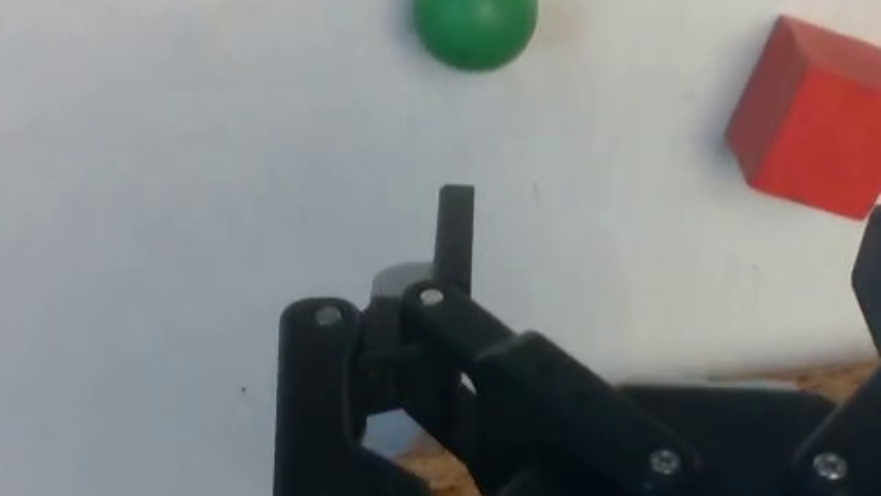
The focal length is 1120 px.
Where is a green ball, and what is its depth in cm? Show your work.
Position in the image: (476, 6)
Edge pixels: (413, 5), (537, 5)
Size in pixels = 537 - 413 = 124 px
Actual size: about 4.2 cm
Distance from the camera = focal length * actual size / size in pixels = 1120 * 4.2 / 124 = 37.9 cm
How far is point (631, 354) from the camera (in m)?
0.518
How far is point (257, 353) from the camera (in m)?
0.510
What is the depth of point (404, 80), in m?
0.434
